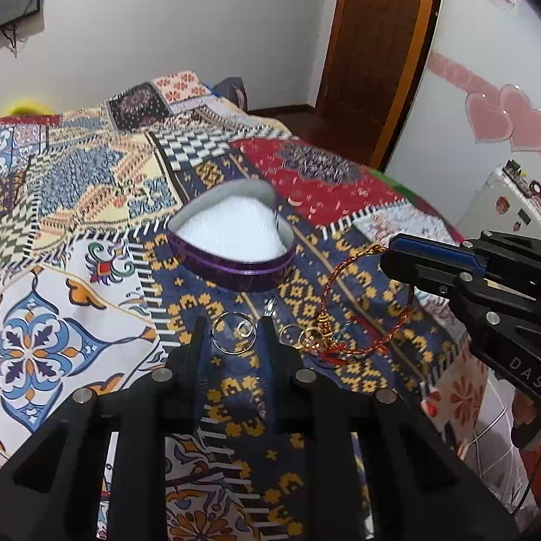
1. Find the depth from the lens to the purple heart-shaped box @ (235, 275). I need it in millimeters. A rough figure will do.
It's roughly 186 millimeters from the lens.
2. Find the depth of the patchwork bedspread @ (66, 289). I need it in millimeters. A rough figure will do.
It's roughly 172 millimeters from the lens.
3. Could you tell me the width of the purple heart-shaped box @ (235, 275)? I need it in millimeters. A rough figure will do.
roughly 84 millimeters
